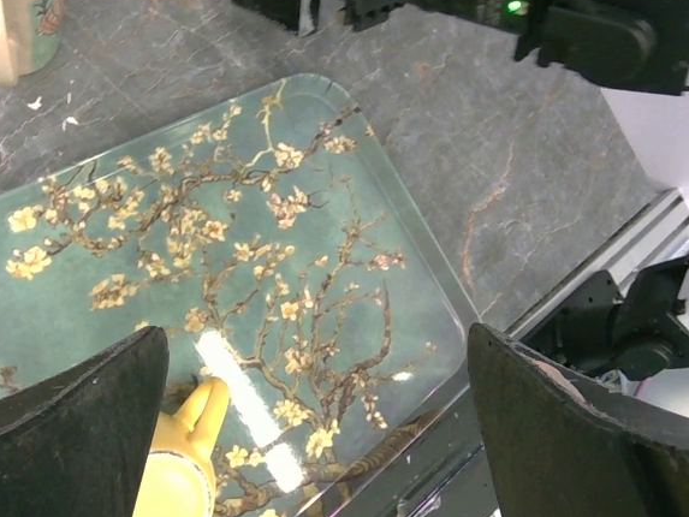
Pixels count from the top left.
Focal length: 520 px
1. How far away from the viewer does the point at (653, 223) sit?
Its depth is about 26.1 inches.
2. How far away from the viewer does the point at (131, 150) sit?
Its depth is about 14.4 inches.
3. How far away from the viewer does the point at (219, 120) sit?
Its depth is about 16.0 inches.
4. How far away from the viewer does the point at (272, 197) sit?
Its depth is about 16.5 inches.
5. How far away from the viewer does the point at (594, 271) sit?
Its depth is about 23.1 inches.
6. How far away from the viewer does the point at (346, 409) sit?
Its depth is about 16.2 inches.
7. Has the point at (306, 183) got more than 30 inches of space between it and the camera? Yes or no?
No
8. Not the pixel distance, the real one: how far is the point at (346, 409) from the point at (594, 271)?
Looks like 13.5 inches.
